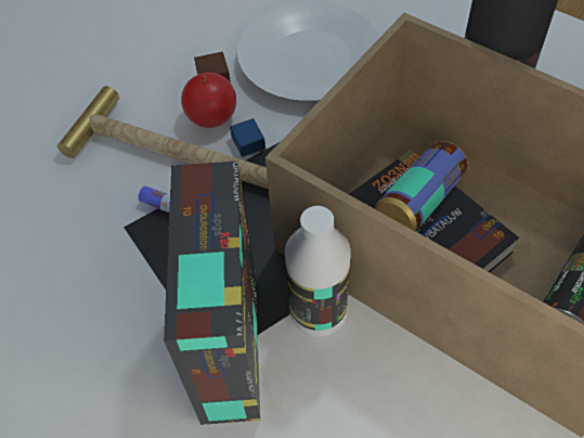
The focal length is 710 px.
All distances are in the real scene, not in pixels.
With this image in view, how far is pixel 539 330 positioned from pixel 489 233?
0.201m

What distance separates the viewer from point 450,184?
810mm

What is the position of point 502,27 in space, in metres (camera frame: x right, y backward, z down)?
(0.222, -0.745, -0.202)

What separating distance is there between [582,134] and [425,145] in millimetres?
206

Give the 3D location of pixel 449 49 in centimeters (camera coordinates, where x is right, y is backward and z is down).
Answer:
(17.6, -79.0, -19.0)

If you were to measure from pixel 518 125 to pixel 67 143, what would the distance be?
0.553 m

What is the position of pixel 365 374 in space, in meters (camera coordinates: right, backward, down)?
(0.077, -0.742, 0.163)

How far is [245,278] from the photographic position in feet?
2.098

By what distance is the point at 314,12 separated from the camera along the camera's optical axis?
3.429 feet

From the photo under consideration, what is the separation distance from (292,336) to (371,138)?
28.0 centimetres

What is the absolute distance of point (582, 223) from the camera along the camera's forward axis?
2.733 feet

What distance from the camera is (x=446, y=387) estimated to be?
0.731 meters

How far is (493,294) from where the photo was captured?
613 mm

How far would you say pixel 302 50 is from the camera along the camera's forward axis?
3.337ft

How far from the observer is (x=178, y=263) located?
58.9 centimetres

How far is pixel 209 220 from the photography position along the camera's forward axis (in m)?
0.613

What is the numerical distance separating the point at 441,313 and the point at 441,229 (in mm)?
134

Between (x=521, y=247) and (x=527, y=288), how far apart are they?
0.054m
